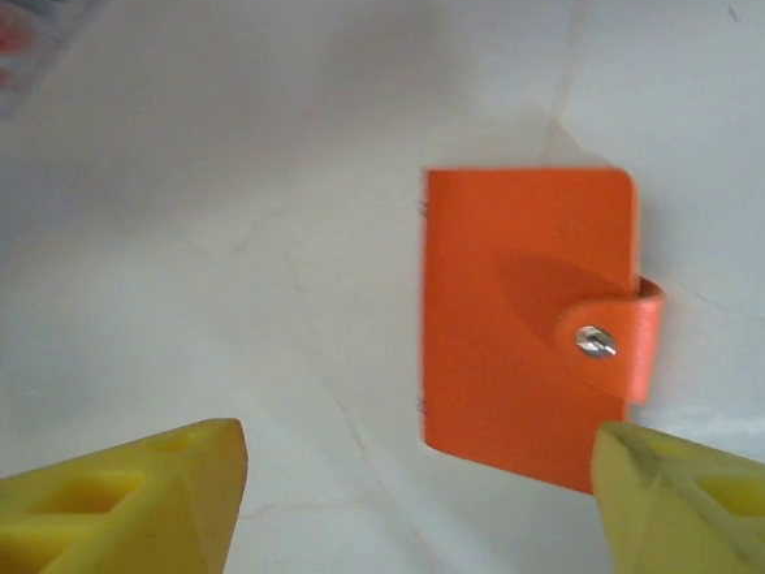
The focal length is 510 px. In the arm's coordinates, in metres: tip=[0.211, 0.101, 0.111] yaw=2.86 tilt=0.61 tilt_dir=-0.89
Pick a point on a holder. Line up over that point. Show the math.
Holder: pixel (527, 320)
Spot straight below the gripper: (543, 340)
Error right in the image ≈ -0.006 m
Error up in the image ≈ 0.005 m
Image right, in the arm's axes = (cos(yaw), sin(yaw)) = (cos(2.86), sin(2.86)) = (-0.961, 0.278)
Image up, in the arm's axes = (-sin(yaw), cos(yaw)) = (-0.278, -0.961)
Move = error right × image right + error up × image up = -0.006 × (-0.961, 0.278) + 0.005 × (-0.278, -0.961) = (0.004, -0.006) m
Goal = tip + move = (0.211, 0.101) + (0.004, -0.006) = (0.215, 0.095) m
Distance to move = √(0.004² + (-0.006)²) = 0.007 m
Lined up already (within 0.02 m)? 0.007 < 0.02, so yes
